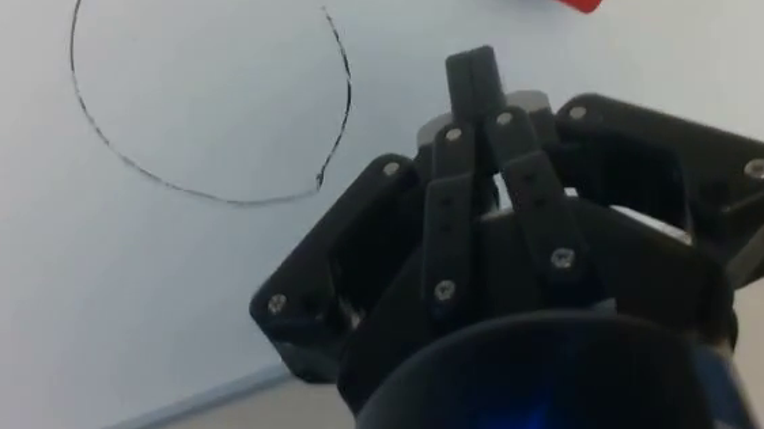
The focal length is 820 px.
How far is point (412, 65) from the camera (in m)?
0.405
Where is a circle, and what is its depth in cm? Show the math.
Location: (208, 54)
Endpoints: (72, 28), (352, 97)
Span in pixels = sqrt((352 - 72)^2 + (97 - 28)^2) = 288 px
Physical span ≈ 13.6 cm
Distance from the camera = focal length * physical span / span in pixels = 820 * 13.6 / 288 = 38.7 cm
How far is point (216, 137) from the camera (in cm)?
42.8
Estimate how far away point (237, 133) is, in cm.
42.7
